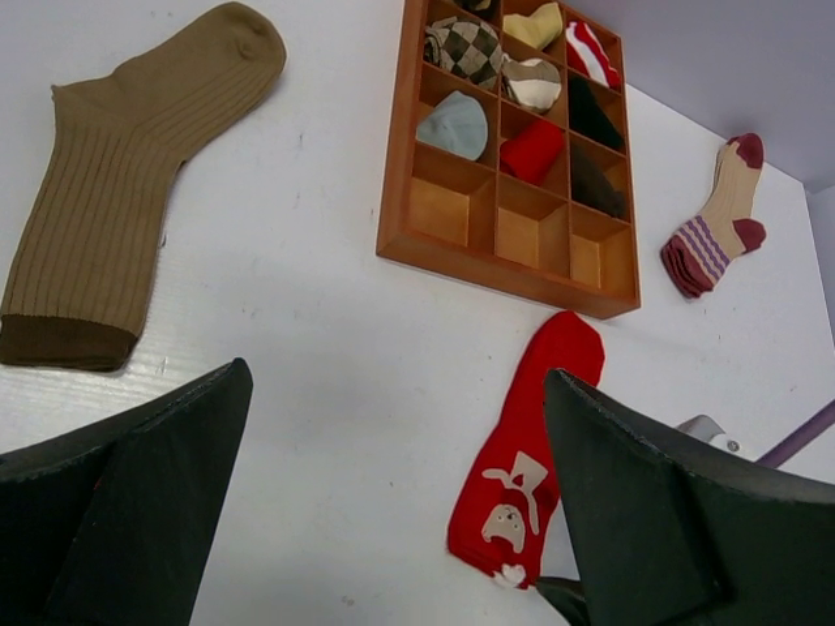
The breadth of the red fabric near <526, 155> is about 1.8 inches.
